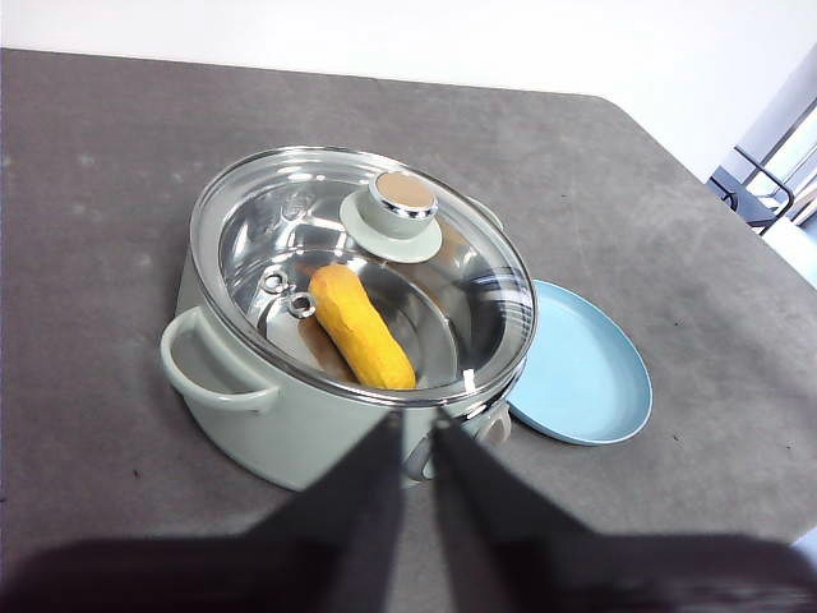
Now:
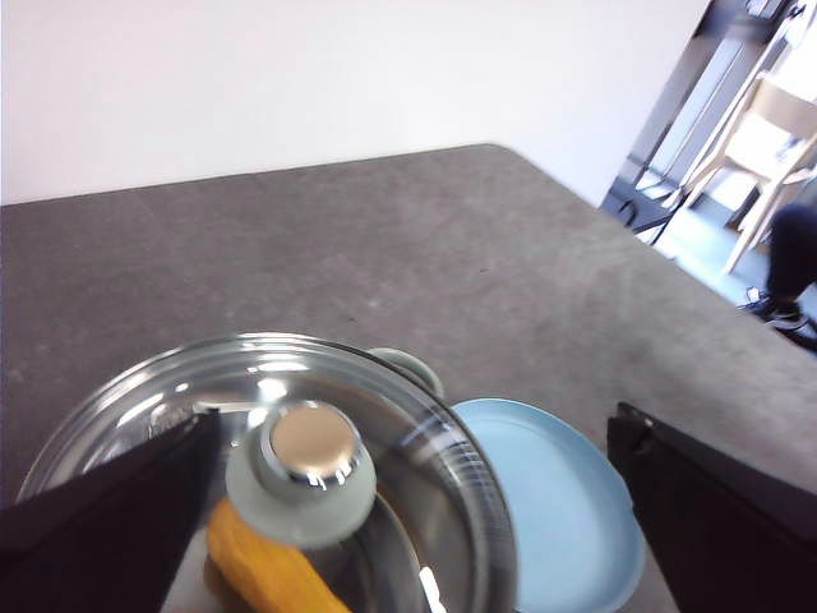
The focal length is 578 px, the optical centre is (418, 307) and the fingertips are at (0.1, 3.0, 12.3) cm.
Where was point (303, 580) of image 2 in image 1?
[374, 323]
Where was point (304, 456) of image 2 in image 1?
[397, 198]
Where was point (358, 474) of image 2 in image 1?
[430, 228]
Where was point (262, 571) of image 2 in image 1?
[346, 308]
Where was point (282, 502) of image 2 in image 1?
[375, 230]
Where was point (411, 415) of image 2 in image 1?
[470, 239]
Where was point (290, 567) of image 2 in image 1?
[367, 313]
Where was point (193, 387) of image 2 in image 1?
[324, 178]
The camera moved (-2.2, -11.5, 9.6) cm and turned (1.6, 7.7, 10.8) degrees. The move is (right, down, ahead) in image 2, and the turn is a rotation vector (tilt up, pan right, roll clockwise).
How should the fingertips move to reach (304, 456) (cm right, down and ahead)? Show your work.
In image 1: (397, 198)
Lens distortion: small
With the camera's turn undone = (397, 198) rotated by (-1.6, -7.7, -10.8) degrees = (300, 226)
Shift in y = 226 − 456 = -230 px
Pixels from centre = 226 − 307 = -81 px
Depth = (focal length × move down − pixels from centre × move ahead) ÷ shift = (578 × (-11.5) − (-81) × 9.6) ÷ (-230) = (-6647 − (-777.6)) ÷ (-230) = -5869.4 ÷ (-230) = 25.5 cm
Right of the camera = (x − centre x) × depth ÷ focal length = (304 − 418) × 25.5 ÷ 578 = -5.0 cm
Down from the camera = (y − centre y) × depth ÷ focal length = (456 − 307) × 25.5 ÷ 578 = 6.6 cm
From the fingertips = (right, down, depth) − fingertips = (-5.0, 6.6, 25.5) − (0.1, 3.0, 12.3) = (-5.1, 3.6, 13.2) cm
Between the fingers? no
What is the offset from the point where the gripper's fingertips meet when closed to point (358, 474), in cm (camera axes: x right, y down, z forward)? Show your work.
In image 1: (430, 228)
Lens distortion: small
With the camera's turn undone = (430, 228) rotated by (-1.6, -7.7, -10.8) degrees = (339, 250)
Shift in y = 250 − 474 = -224 px
Pixels from centre = 250 − 307 = -57 px
Depth = (focal length × move down − pixels from centre × move ahead) ÷ shift = (578 × (-11.5) − (-57) × 9.6) ÷ (-224) = (-6647 − (-547.2)) ÷ (-224) = -6099.8 ÷ (-224) = 27.2 cm
Right of the camera = (x − centre x) × depth ÷ focal length = (358 − 418) × 27.2 ÷ 578 = -2.8 cm
Down from the camera = (y − centre y) × depth ÷ focal length = (474 − 307) × 27.2 ÷ 578 = 7.9 cm
From the fingertips = (right, down, depth) − fingertips = (-2.8, 7.9, 27.2) − (0.1, 3.0, 12.3) = (-2.9, 4.9, 14.9) cm
Between the fingers? no
